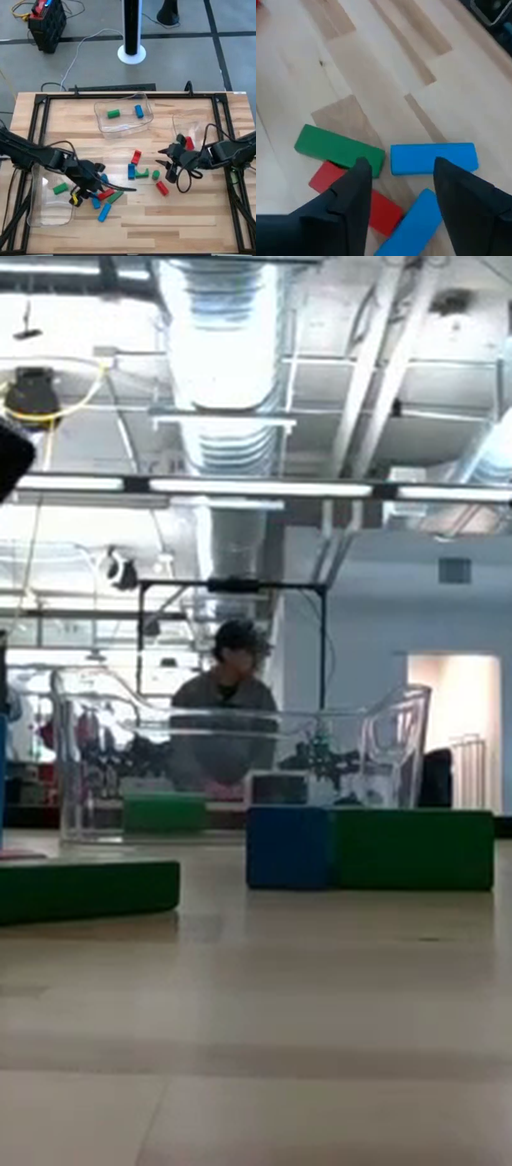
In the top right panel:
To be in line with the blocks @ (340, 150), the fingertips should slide 4 centimeters left.
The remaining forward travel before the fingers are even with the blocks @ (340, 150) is 8 centimeters.
